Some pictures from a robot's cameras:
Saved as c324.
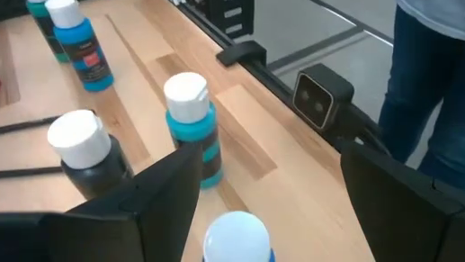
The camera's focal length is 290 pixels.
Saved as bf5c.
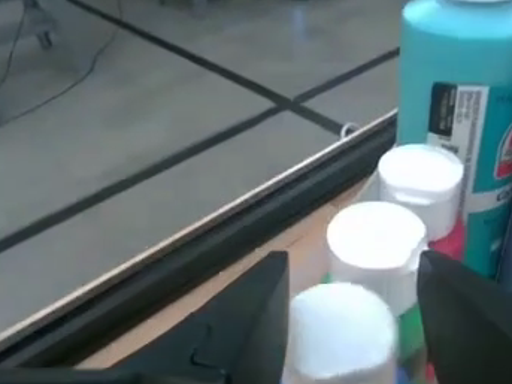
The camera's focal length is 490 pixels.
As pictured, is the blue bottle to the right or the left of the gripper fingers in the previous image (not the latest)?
Left.
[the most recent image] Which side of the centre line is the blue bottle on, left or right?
Right.
